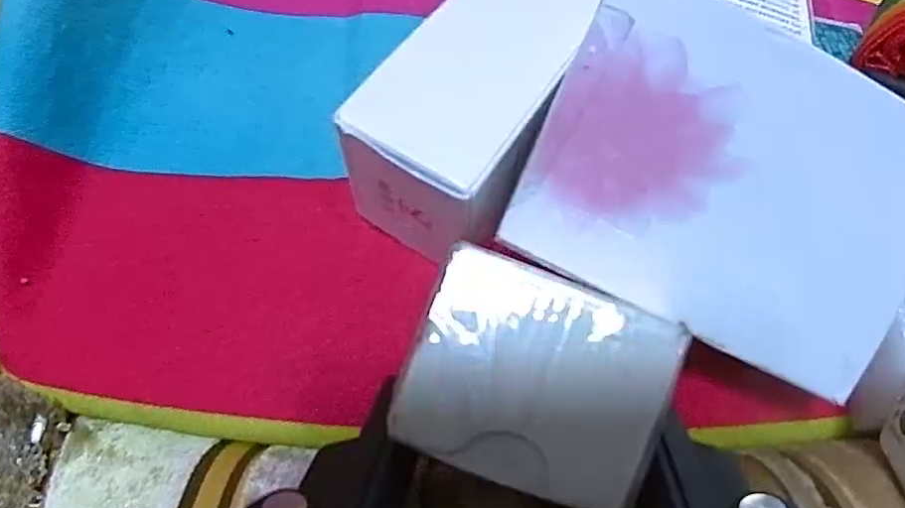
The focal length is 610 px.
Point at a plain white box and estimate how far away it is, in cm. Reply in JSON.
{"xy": [458, 102], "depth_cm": 12.7}
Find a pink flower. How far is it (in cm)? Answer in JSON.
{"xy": [644, 138], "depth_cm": 11.9}
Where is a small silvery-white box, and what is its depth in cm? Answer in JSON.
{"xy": [537, 390], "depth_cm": 8.9}
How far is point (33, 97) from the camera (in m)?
0.133
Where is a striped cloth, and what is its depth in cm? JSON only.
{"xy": [200, 33], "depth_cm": 17.4}
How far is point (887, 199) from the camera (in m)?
0.111
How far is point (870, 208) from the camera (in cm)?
11.2
